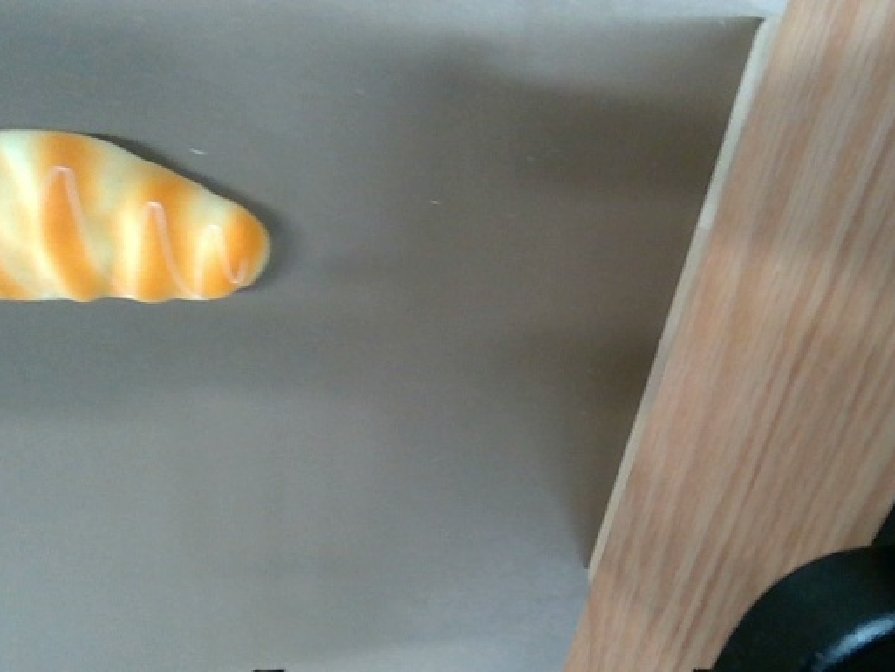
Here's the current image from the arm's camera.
**In the wrist view, how should the gripper be shifted to sit in line with the striped orange bread roll at pixel 112,217? Answer in a sentence.**
The horizontal and vertical correction to target the striped orange bread roll at pixel 112,217 is 14 centimeters to the left and 11 centimeters up.

**Tool tip moves 4 centimeters along its heading. Still short of the striped orange bread roll at pixel 112,217 afterwards? Answer yes or no.**
Yes.

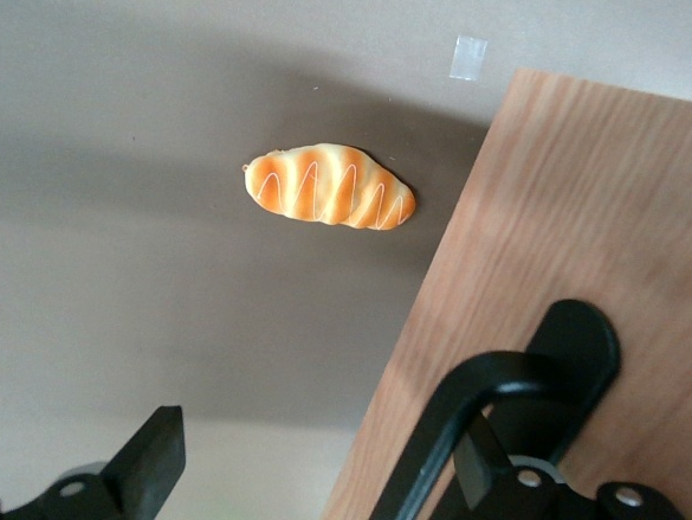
**In the wrist view, how should the gripper be shifted to sit in line with the handle at pixel 487,383? Answer in a sentence.**
The horizontal and vertical correction to target the handle at pixel 487,383 is 5 centimeters to the right and 2 centimeters up.

**Tool tip moves 10 centimeters along its heading. Still short of the small toy bread loaf at pixel 330,186 afterwards? Answer yes or no.**
Yes.

